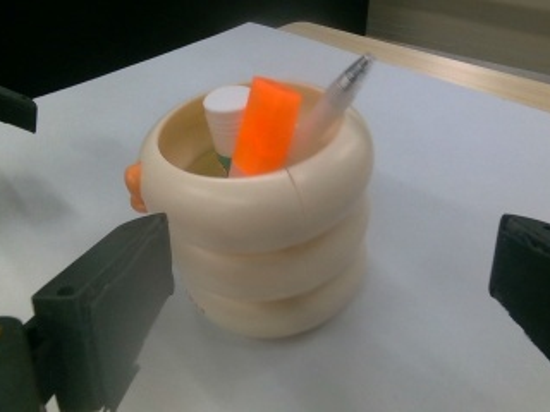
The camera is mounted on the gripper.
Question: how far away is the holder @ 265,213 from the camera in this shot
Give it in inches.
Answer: 5.1in

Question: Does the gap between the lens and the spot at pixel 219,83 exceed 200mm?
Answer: Yes

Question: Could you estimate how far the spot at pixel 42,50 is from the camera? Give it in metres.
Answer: 0.645m

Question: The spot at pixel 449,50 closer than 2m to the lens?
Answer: Yes

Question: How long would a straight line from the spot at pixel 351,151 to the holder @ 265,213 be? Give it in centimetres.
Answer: 4.1cm

